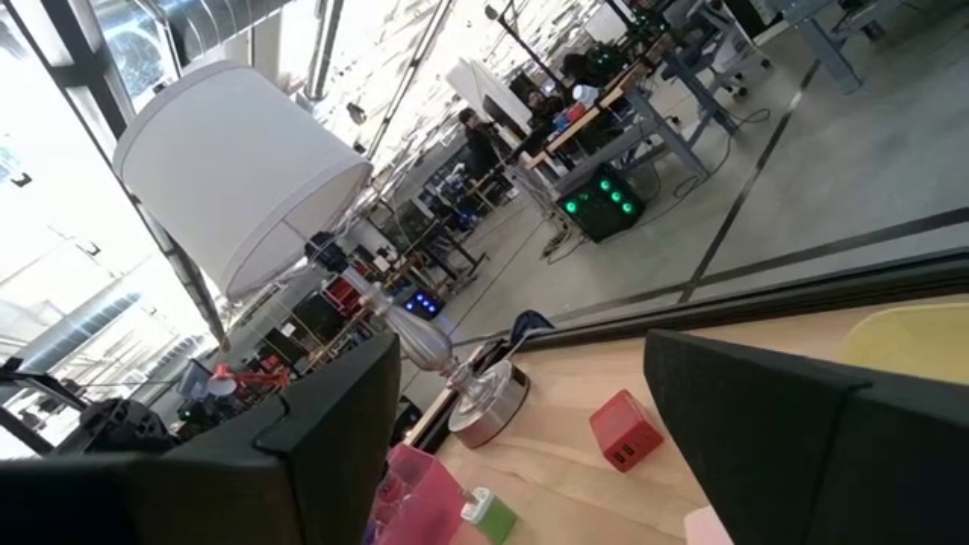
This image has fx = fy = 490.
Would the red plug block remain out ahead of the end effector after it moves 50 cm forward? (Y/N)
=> N.
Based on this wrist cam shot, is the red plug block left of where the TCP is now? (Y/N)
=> N.
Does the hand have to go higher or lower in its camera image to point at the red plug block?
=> Down.
